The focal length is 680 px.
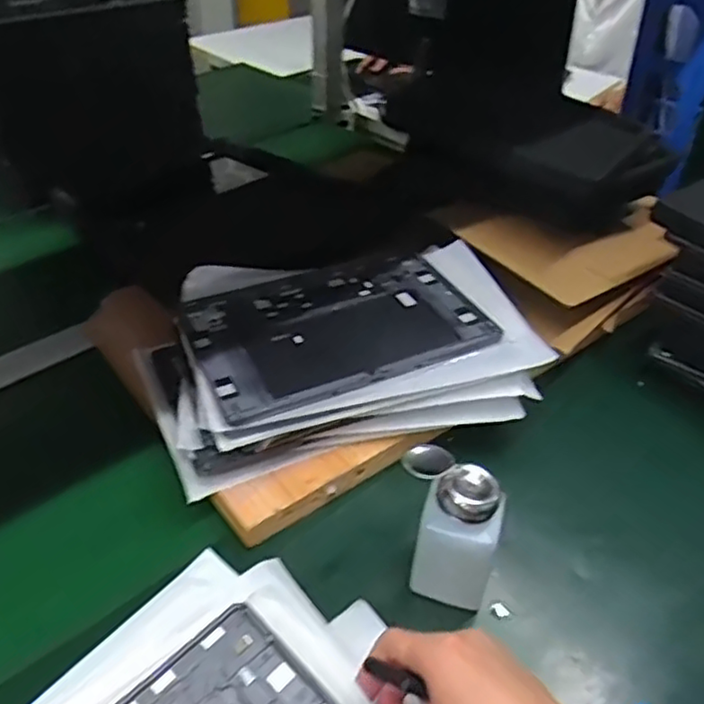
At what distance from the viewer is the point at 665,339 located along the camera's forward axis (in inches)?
26.39

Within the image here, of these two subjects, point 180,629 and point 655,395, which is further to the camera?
point 655,395

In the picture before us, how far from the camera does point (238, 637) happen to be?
1.383 feet

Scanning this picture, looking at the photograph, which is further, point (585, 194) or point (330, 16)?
point (330, 16)

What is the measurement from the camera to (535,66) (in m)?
1.074

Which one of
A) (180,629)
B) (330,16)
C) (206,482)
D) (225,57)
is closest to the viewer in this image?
(180,629)

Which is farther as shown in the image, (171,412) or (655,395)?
(655,395)

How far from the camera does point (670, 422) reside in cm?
68.1

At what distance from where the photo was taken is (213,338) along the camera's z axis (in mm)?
597

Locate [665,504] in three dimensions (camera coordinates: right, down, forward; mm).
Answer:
(326, 158, 718)

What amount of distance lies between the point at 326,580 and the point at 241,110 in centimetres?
136.4

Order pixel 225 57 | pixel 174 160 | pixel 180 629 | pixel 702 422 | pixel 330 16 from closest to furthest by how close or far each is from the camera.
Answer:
pixel 180 629 < pixel 702 422 < pixel 174 160 < pixel 330 16 < pixel 225 57

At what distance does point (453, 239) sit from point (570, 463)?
269mm

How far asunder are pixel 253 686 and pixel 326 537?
0.479ft

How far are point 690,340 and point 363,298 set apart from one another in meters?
0.313

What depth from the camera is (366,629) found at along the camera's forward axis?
0.465 m

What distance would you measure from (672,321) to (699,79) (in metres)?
0.336

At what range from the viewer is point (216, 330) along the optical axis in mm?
604

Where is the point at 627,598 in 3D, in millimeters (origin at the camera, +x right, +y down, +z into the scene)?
(210, 188, 529)

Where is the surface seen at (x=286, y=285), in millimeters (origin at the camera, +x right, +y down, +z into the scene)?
(-66, -66, 670)

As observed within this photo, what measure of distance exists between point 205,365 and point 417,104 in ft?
3.066

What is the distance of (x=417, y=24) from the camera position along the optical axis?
1.190 m

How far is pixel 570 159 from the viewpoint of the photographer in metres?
0.820
